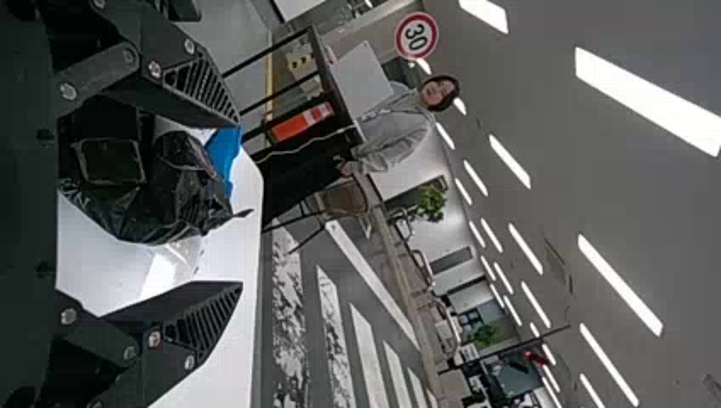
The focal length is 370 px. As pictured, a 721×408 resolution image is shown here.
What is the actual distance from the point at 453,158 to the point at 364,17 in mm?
4045

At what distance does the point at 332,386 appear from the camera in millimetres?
2667

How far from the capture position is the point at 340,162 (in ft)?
6.968

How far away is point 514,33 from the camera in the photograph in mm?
4182

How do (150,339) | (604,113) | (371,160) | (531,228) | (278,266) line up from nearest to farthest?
(150,339)
(371,160)
(278,266)
(604,113)
(531,228)

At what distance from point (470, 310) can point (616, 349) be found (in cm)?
425.1

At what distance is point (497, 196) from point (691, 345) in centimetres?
442.1

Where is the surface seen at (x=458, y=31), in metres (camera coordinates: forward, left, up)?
(5.786, -1.448, 2.694)

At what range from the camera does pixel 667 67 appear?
92.06 inches

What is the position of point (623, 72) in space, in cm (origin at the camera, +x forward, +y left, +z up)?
(259.0, -181.8, 92.2)

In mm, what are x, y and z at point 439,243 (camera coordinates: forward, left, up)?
(9483, -1879, -1070)

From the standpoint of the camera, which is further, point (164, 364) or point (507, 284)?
point (507, 284)

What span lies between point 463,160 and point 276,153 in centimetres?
720.9

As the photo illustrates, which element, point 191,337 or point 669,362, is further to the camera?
point 669,362

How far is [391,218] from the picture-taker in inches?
335.48

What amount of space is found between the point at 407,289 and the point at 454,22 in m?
4.987

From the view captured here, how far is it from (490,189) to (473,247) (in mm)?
2363

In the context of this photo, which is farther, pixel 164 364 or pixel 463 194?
pixel 463 194

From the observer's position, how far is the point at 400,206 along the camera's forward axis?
871.5cm

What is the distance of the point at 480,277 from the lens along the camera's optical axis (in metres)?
9.605

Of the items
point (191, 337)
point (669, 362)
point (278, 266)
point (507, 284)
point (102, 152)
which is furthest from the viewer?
point (507, 284)

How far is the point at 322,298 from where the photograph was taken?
327.7cm

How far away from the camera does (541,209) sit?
5545mm
